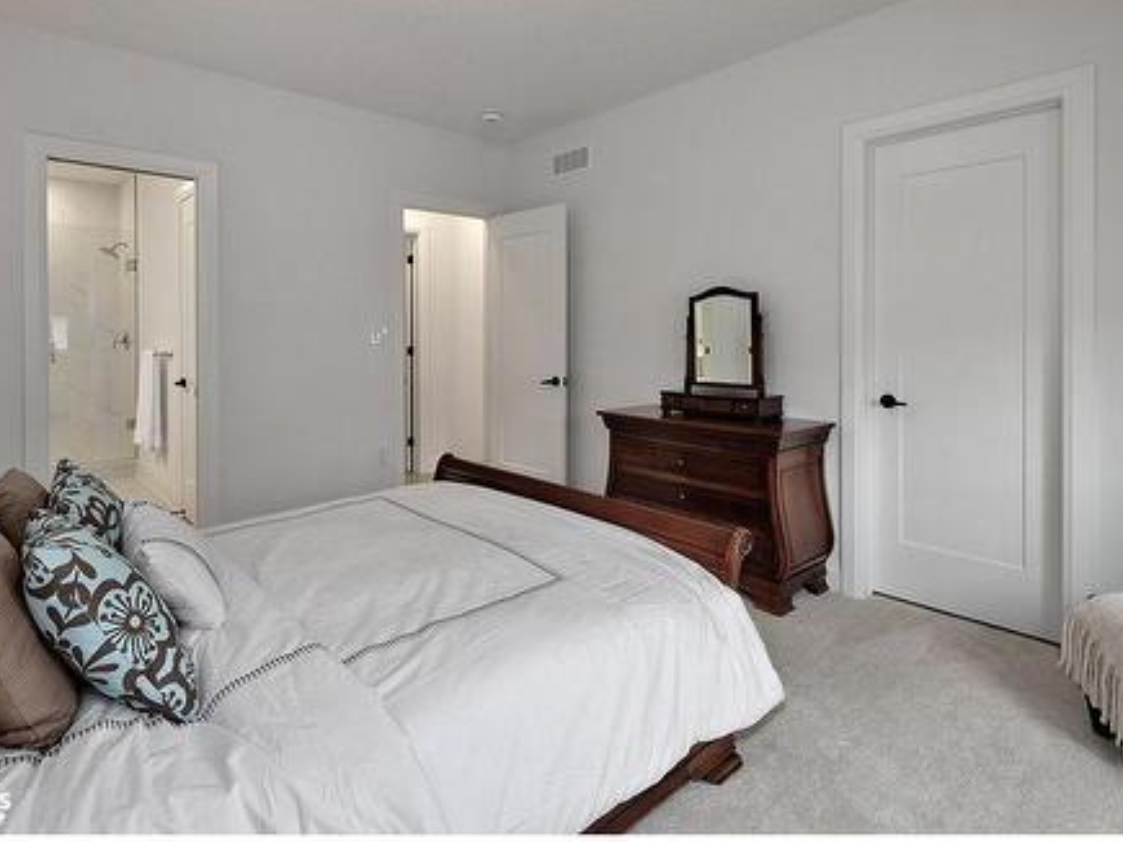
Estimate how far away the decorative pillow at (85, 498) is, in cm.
164.1
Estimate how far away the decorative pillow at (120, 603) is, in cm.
118.8
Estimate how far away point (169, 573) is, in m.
1.438
